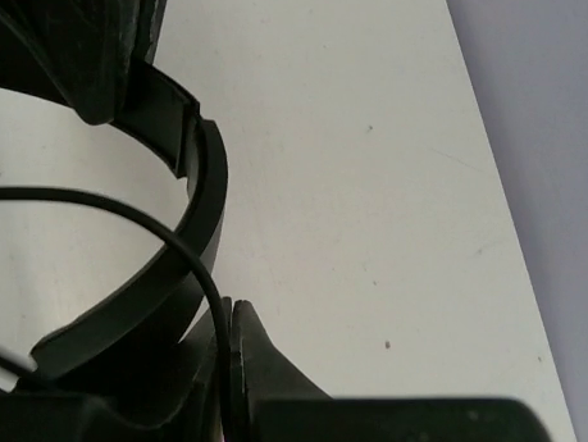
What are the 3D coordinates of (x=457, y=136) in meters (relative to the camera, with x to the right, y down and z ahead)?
(0.171, -0.088, 0.550)

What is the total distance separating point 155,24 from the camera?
0.141m

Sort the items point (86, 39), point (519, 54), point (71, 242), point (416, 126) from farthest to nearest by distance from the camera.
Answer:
point (519, 54) > point (416, 126) > point (71, 242) > point (86, 39)

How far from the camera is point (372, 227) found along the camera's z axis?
0.463 m

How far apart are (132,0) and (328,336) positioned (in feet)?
1.088

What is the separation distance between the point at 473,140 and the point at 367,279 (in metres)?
0.219

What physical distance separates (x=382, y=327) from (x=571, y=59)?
32.3 centimetres

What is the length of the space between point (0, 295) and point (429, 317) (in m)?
0.355

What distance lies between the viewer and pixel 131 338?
0.089 meters

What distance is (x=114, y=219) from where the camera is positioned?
1.157 feet

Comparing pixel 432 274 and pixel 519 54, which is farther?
pixel 519 54

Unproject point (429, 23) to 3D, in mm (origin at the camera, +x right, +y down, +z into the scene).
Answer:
(147, -215, 576)

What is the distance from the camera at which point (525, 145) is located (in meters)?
0.567

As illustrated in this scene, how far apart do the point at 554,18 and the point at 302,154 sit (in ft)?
0.974

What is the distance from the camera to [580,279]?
0.531 metres

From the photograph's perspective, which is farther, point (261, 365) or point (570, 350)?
point (570, 350)

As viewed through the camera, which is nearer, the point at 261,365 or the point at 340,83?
the point at 261,365

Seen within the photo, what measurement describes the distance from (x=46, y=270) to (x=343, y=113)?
11.70 inches

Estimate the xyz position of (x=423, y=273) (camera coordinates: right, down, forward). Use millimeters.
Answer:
(120, 50, 478)

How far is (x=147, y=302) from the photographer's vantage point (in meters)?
0.091

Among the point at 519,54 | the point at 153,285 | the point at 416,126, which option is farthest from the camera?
the point at 519,54

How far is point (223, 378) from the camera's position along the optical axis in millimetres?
93

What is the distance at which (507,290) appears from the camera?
52.6 cm
